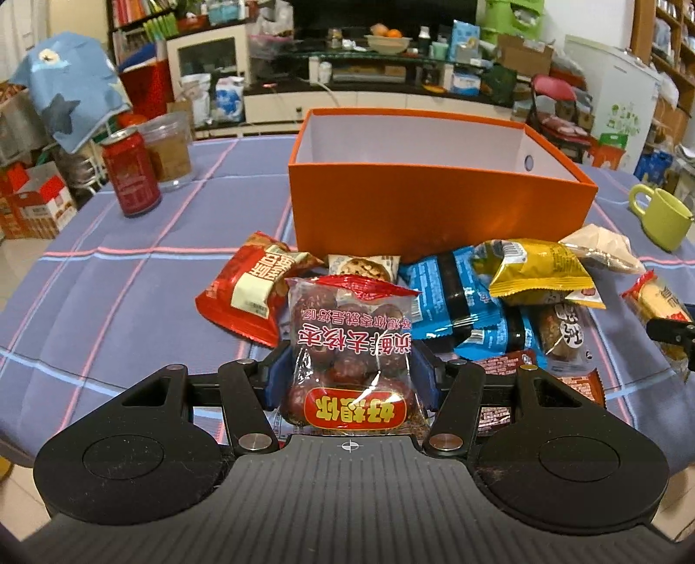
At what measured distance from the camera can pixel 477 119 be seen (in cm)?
35.4

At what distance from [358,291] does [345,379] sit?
0.04 meters

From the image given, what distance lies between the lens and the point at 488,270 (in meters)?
0.25

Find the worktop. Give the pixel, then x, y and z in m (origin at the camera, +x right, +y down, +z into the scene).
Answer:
(130, 282), at (-0.232, 0.012, 0.276)

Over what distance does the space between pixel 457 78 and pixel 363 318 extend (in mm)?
1608

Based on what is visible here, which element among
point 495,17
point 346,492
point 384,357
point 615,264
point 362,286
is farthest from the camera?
point 495,17

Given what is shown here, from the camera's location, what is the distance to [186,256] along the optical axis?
0.31m

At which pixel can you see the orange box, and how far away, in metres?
(439,216), 0.259 metres

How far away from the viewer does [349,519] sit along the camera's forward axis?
0.04 meters

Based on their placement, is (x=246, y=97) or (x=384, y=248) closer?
(x=384, y=248)

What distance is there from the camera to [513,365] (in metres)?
0.18

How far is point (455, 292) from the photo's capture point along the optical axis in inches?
8.73

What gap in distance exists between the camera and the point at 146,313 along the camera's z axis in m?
0.25

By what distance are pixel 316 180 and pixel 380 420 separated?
17.9 cm

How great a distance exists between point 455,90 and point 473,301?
5.017 ft

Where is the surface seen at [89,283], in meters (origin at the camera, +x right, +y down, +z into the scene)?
(-0.294, 0.014, 0.270)

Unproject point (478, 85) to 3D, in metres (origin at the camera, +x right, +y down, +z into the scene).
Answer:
(0.619, -0.928, 1.335)

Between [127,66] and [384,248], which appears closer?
[384,248]

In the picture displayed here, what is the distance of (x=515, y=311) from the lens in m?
0.22
